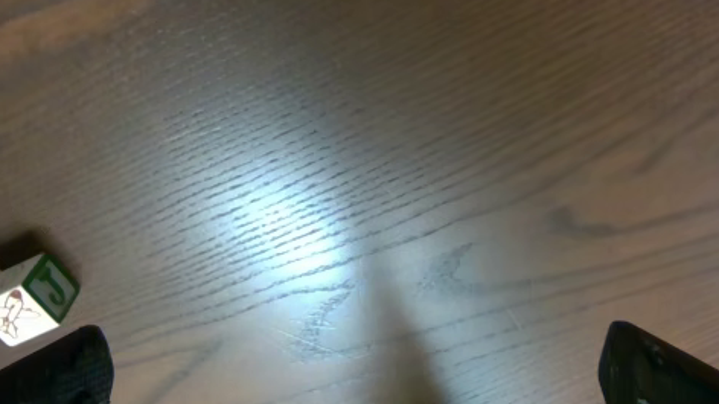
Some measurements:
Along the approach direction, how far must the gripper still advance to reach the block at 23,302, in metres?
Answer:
~0.121 metres
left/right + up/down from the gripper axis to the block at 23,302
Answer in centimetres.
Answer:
15.8 centimetres left and 8.1 centimetres down
